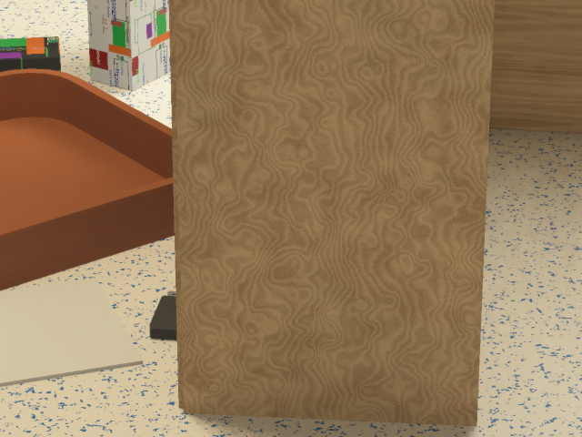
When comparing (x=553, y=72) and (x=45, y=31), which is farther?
(x=45, y=31)

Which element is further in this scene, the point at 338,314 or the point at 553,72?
the point at 553,72

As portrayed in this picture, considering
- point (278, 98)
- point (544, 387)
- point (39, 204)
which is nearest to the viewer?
point (278, 98)

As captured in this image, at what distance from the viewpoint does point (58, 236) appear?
4.370ft

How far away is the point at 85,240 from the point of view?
1345 mm

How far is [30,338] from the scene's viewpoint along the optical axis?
1.262m

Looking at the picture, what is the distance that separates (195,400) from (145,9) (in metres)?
0.476

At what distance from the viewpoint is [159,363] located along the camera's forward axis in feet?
4.067

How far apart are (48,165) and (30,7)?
316 millimetres

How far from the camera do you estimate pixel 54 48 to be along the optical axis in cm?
157.6

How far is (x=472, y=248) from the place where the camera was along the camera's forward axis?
1.134 metres

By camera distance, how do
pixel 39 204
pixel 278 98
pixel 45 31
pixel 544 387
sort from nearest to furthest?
pixel 278 98 < pixel 544 387 < pixel 39 204 < pixel 45 31

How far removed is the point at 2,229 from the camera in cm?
131.2

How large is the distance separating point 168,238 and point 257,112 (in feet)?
0.937

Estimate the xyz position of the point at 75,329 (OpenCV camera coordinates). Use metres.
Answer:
(-0.122, 0.063, 1.271)

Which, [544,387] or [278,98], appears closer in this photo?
[278,98]

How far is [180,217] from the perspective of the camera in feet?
3.744

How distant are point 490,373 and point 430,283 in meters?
0.107

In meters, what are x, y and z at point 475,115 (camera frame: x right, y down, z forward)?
(0.091, -0.051, 1.103)

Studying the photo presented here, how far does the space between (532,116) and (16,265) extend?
39.9cm

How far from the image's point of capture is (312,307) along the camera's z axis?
1.156 meters

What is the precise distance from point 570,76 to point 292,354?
16.70 inches

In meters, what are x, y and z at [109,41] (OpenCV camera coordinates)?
(-0.130, -0.126, 1.598)
